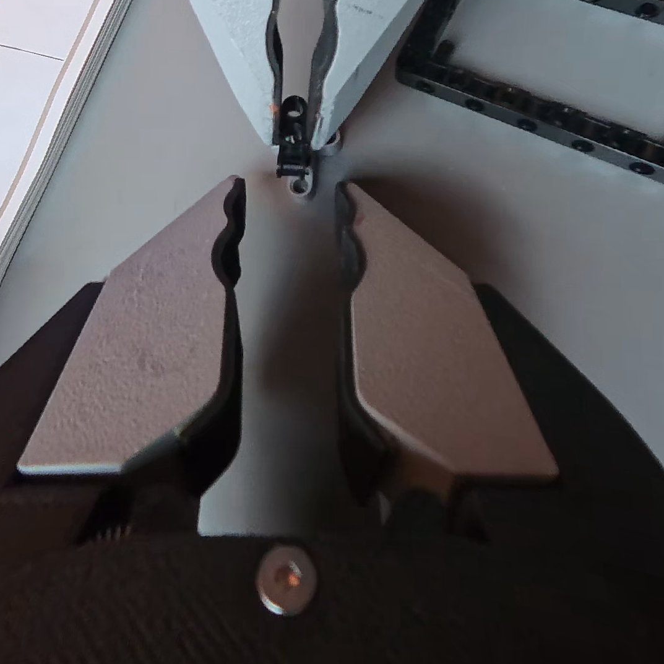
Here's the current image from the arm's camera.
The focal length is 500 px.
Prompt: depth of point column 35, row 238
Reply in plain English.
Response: That's 16.0 centimetres.

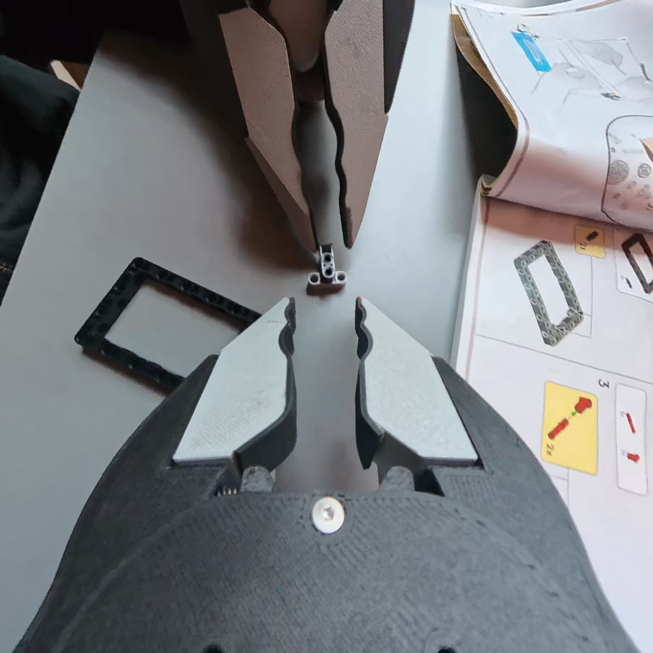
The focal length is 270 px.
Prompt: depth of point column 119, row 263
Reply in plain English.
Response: That's 16.4 centimetres.

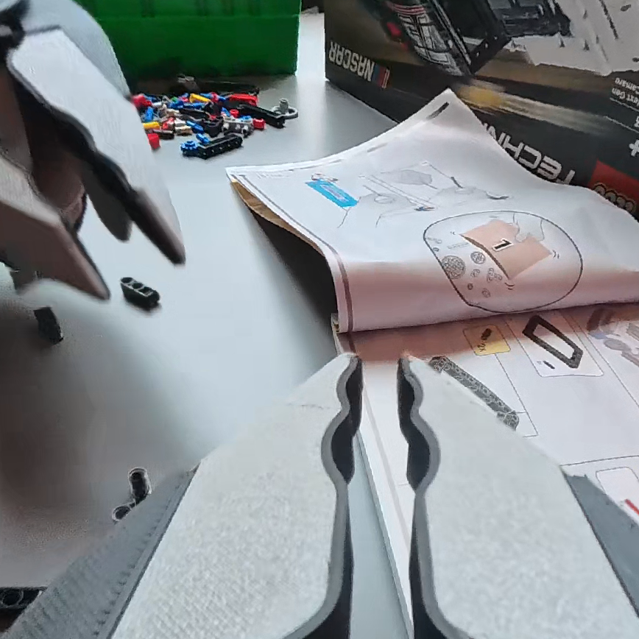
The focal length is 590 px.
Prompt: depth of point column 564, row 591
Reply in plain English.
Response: That's 6.8 centimetres.

